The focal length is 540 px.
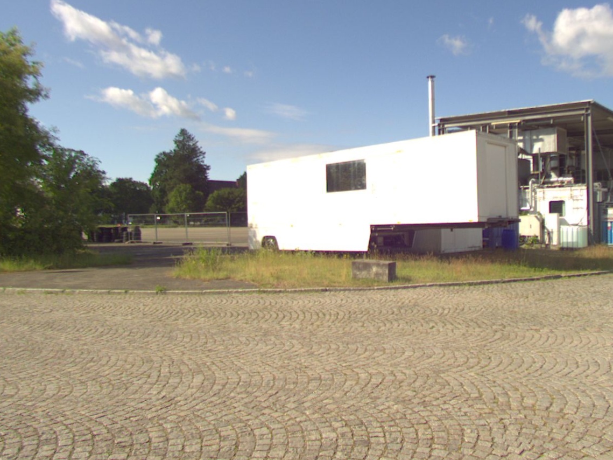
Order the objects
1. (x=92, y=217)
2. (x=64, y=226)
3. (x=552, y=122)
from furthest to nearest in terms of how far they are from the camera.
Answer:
(x=552, y=122) → (x=92, y=217) → (x=64, y=226)

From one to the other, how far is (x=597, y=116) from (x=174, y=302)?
2580 centimetres

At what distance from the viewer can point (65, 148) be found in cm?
2088

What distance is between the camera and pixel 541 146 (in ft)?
87.4

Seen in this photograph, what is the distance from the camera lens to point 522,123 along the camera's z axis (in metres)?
26.6

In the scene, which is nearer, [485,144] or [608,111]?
[485,144]

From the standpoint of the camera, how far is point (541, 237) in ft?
85.3

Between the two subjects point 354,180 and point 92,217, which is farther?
point 92,217

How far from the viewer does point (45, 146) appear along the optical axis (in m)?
20.9

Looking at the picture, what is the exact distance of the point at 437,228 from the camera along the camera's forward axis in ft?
51.6

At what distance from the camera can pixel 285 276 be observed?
1350 centimetres

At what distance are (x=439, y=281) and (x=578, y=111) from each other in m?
16.6

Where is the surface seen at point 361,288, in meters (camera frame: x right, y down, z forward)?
(1.29, 1.31, 12.32)

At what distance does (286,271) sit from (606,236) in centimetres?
1727

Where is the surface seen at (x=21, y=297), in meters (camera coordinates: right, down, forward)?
(-6.21, 1.42, 12.32)

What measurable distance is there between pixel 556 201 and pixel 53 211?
22.2 meters

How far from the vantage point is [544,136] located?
26472 mm

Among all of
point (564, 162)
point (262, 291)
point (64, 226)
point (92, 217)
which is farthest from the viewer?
point (564, 162)

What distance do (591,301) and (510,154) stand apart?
6387mm

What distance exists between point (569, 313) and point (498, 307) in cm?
121

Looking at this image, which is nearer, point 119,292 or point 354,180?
point 119,292

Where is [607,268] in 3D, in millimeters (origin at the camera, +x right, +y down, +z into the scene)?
(8798, 1104, 15097)

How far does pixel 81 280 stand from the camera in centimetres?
1486
